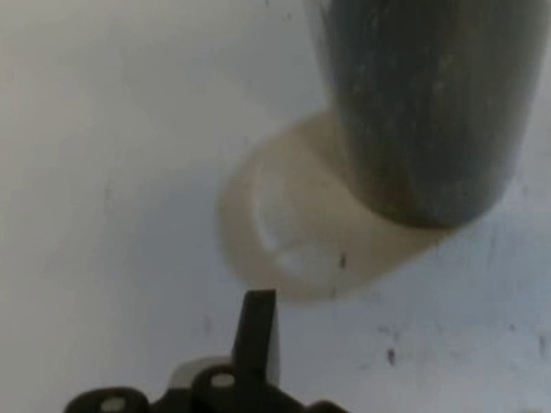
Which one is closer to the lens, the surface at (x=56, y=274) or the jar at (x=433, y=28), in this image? The jar at (x=433, y=28)
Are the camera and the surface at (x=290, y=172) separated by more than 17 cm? Yes
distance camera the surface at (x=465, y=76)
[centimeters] 20.8 cm
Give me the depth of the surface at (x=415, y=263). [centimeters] 29.6 cm
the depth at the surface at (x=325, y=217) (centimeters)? 30.8 cm
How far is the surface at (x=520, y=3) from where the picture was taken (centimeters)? 18.8 cm
